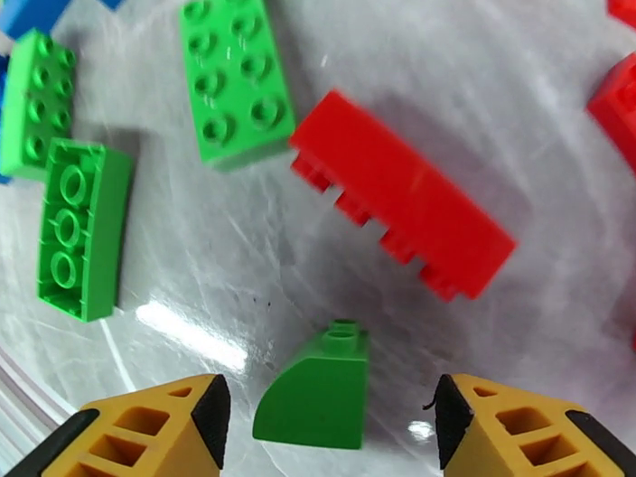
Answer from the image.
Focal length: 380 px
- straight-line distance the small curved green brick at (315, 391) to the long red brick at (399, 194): 2.2 inches
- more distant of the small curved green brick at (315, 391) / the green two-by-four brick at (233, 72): the green two-by-four brick
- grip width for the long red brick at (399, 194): 0.8 inches
